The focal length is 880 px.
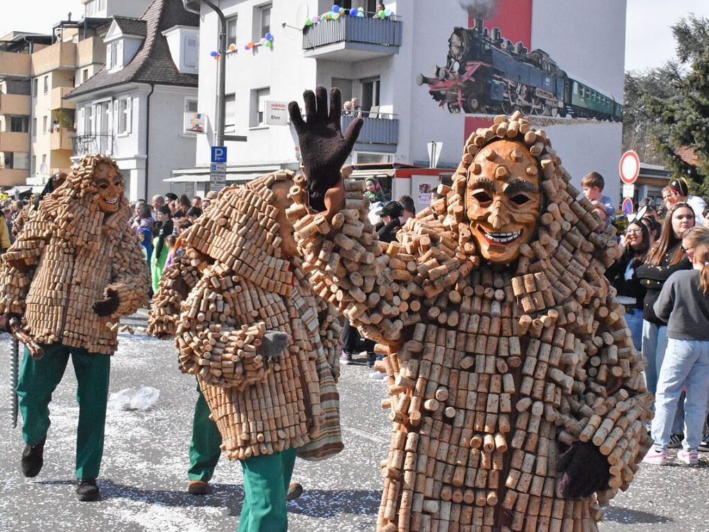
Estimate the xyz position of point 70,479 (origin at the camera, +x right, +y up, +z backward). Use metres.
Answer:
(-1.94, -1.46, -6.00)

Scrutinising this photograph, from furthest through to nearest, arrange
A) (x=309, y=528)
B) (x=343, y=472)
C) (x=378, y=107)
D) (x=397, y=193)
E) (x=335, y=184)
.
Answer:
(x=378, y=107), (x=397, y=193), (x=343, y=472), (x=309, y=528), (x=335, y=184)

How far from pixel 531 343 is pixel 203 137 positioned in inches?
1162

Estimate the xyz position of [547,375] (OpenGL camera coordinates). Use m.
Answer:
(0.63, -0.36, -2.86)

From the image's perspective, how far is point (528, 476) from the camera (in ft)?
9.18

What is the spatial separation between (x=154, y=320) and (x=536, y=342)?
9.27 feet

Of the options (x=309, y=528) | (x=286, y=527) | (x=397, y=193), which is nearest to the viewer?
(x=286, y=527)

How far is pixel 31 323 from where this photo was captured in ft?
19.0

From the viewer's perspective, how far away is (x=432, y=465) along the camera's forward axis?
9.37 feet

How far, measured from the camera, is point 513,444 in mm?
2820

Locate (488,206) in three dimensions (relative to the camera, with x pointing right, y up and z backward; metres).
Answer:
(0.44, 0.20, -2.89)

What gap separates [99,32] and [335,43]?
24.9 m

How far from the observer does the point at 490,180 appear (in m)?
2.88

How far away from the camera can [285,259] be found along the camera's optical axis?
14.3 feet

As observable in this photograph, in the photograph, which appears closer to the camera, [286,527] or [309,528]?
[286,527]

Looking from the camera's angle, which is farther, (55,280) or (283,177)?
(55,280)

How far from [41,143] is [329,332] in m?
47.8

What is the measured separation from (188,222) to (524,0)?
18949 mm

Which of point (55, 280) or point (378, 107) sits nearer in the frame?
point (55, 280)

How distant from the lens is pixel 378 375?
9992mm

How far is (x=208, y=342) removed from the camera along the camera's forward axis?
13.1ft

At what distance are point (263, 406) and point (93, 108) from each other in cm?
3761

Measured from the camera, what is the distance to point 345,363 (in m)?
10.9
